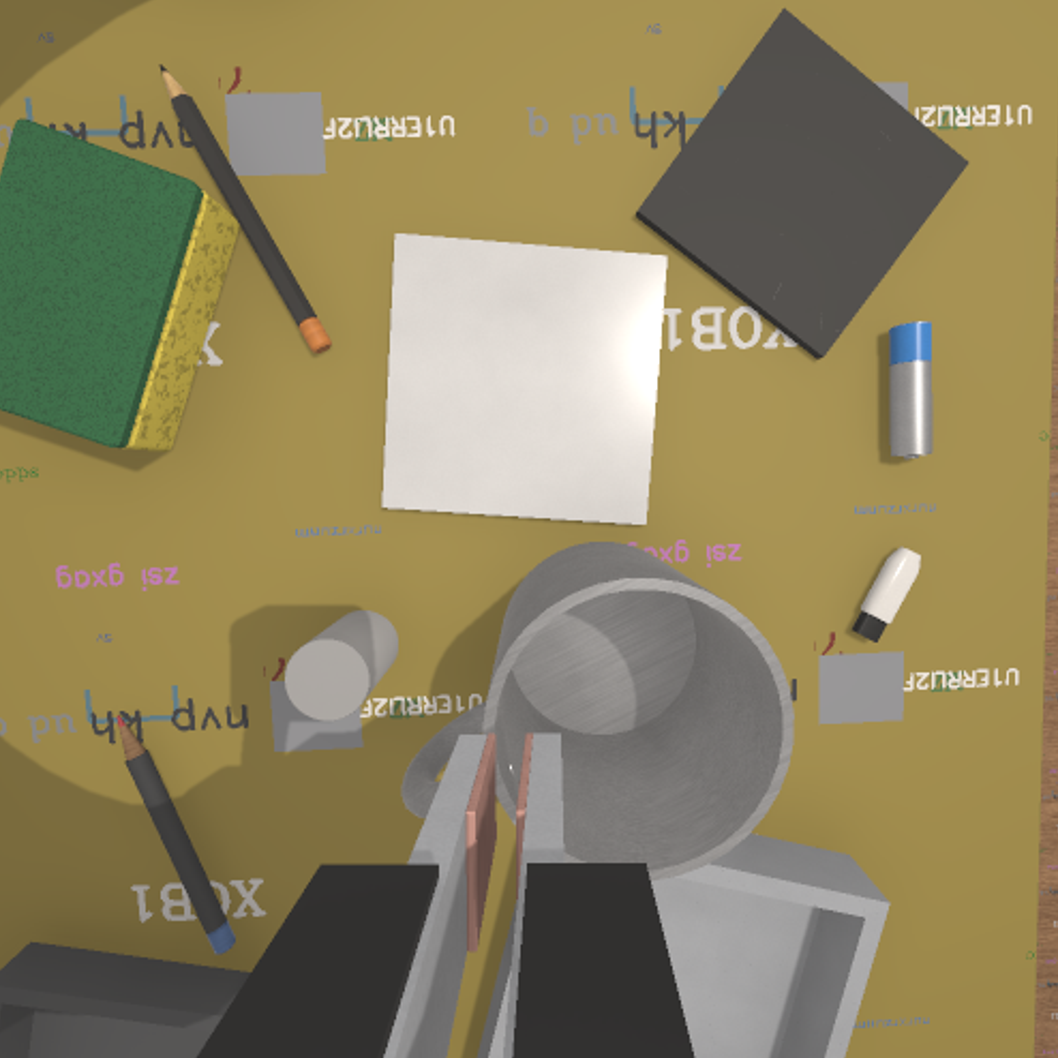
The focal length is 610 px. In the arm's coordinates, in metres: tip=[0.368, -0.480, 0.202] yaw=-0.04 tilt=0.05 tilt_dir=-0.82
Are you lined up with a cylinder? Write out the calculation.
Cylinder: pixel (341, 664)
Going straight down, the gripper lands at: (521, 646)
Offset right in the picture ≈ -0.058 m
Offset up in the picture ≈ 0.006 m (measured parallel to the ground, though from here the point appears below the landing spot)
Picture right, in the arm's axes = (cos(yaw), sin(yaw)) = (cos(-0.04), sin(-0.04)) = (0.999, -0.040)
Picture up, in the arm's axes = (-sin(yaw), cos(yaw)) = (0.040, 0.999)
Move = offset right * picture right + offset up * picture up = -0.058 * (0.999, -0.040) + 0.006 * (0.040, 0.999) = (-0.058, 0.008) m
Goal = tip + move = (0.368, -0.480) + (-0.058, 0.008) = (0.310, -0.472) m
Length of the move = sqrt((-0.058)^2 + 0.008^2) = 0.059 m
Lined up (within 0.02 m)? 0.059 >= 0.02, so no
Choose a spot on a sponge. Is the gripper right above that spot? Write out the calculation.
Sponge: pixel (91, 292)
Going straight down, the gripper lands at: (521, 646)
Offset right in the picture ≈ -0.140 m
Offset up in the picture ≈ 0.128 m
Picture right, in the arm's axes = (cos(yaw), sin(yaw)) = (cos(-0.04), sin(-0.04)) = (0.999, -0.040)
Picture up, in the arm's axes = (-sin(yaw), cos(yaw)) = (0.040, 0.999)
Move = offset right * picture right + offset up * picture up = -0.140 * (0.999, -0.040) + 0.128 * (0.040, 0.999) = (-0.135, 0.133) m
Goal = tip + move = (0.368, -0.480) + (-0.135, 0.133) = (0.233, -0.347) m
Length of the move = sqrt((-0.135)^2 + 0.133^2) = 0.190 m
Lined up (within 0.02 m)? 0.190 >= 0.02, so no
